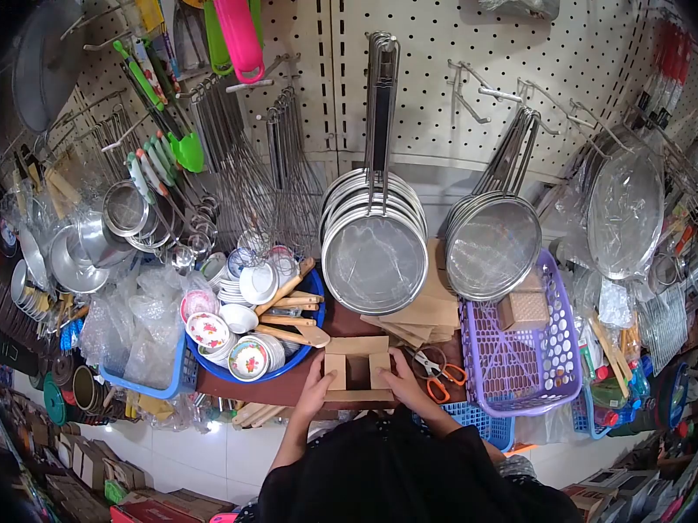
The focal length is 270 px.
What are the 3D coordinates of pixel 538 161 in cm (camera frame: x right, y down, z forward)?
(37.5, -20.2, 40.9)

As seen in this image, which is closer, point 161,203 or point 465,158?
point 161,203

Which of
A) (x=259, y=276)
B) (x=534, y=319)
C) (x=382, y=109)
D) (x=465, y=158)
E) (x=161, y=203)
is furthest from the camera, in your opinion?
(x=534, y=319)

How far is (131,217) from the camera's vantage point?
1.174 ft

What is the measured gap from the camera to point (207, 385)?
58.5cm

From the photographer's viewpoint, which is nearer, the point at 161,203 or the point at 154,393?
the point at 161,203

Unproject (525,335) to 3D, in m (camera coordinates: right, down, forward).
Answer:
(0.509, 0.214, 0.635)

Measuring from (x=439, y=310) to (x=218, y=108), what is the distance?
20.98 inches

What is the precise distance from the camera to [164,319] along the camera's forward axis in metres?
0.533

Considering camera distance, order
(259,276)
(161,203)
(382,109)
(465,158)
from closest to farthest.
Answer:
(382,109)
(161,203)
(465,158)
(259,276)

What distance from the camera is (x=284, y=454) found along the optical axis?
0.389 meters

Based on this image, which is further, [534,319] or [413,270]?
[534,319]

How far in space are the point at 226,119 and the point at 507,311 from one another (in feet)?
2.452

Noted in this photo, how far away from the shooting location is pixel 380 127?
0.935 feet

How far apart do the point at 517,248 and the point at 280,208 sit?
19.76 inches

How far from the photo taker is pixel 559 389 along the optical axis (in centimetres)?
47.1

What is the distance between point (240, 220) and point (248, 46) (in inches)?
17.19

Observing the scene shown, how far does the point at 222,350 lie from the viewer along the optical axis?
50.0cm

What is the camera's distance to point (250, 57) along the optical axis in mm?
168

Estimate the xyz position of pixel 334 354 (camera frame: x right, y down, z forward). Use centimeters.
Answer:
(-3.0, 18.7, 52.2)

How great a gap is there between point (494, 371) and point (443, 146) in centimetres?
56.0

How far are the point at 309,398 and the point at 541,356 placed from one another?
64.0cm

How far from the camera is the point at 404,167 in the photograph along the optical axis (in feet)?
1.722
